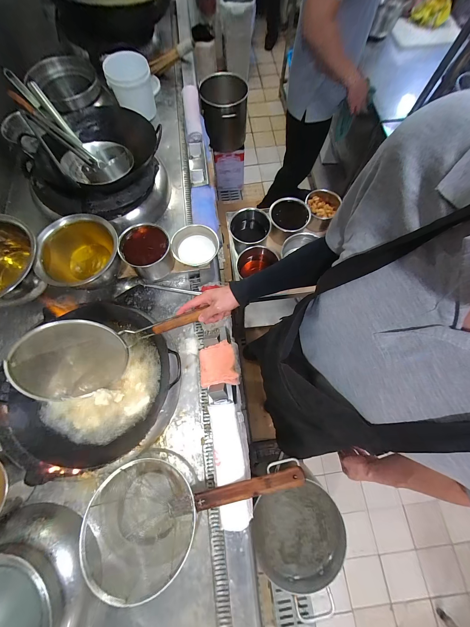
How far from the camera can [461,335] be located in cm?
18.2

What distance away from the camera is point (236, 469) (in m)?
0.646

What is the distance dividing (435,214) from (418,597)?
193.5 cm

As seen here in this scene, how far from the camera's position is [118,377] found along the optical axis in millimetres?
670

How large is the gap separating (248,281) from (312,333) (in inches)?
9.19

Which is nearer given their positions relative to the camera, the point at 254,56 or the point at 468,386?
the point at 468,386

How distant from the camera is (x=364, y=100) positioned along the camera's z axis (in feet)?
2.993

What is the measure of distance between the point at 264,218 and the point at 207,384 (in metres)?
0.651

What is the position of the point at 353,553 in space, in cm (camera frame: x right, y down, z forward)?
(63.9, 129.1, 121.5)

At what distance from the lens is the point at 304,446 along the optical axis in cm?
75.4

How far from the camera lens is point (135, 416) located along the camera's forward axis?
650 millimetres

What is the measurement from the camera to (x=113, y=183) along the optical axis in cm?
83.5

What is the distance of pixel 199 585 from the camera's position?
654 millimetres

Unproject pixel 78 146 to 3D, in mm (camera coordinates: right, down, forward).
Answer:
(-602, -642, 872)

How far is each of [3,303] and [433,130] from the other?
1069 mm

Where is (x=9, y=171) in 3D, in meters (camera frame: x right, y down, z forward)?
(-1.087, -0.683, 1.090)

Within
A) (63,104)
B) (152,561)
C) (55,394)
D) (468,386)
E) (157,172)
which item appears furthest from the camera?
(63,104)

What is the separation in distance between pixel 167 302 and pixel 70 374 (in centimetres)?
38.9

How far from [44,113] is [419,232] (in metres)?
1.310

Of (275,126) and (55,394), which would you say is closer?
(55,394)

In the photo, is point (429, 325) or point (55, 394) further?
point (55, 394)

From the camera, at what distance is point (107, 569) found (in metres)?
0.617

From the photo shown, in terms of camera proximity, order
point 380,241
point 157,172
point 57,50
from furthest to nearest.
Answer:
point 57,50
point 157,172
point 380,241
